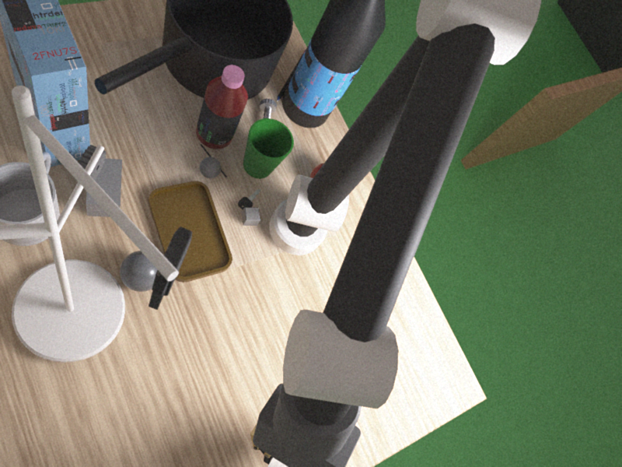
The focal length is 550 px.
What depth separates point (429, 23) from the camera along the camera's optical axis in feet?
1.455

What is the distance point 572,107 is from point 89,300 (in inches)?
77.12

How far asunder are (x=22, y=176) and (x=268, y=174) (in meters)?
0.354

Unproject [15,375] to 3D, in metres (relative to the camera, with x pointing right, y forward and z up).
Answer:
(-0.368, 0.683, -0.176)

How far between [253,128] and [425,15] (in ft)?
1.390

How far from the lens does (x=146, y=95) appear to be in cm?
88.8

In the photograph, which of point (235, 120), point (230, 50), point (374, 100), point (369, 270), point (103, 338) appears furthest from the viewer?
point (230, 50)

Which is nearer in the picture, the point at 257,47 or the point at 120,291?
the point at 120,291

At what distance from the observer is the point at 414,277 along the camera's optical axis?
92.8 centimetres

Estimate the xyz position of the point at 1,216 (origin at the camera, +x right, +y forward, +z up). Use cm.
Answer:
(-41.9, 74.3, 2.3)

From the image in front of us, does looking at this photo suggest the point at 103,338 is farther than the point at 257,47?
No

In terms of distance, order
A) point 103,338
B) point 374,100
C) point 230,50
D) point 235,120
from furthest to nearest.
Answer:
point 230,50 → point 235,120 → point 103,338 → point 374,100

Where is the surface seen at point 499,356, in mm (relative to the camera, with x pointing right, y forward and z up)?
(687, 2003, -446)

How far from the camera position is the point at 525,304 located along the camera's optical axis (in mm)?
2128

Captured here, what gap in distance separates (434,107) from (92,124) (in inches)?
23.66

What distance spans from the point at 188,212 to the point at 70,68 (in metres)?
0.275

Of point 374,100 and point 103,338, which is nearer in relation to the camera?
point 374,100

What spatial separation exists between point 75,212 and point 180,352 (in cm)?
24.9

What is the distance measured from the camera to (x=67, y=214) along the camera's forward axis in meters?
0.495

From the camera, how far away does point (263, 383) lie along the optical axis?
780mm

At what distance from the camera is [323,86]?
86.4 cm

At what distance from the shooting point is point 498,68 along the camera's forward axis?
8.496ft

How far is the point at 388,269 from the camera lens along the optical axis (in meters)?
0.421
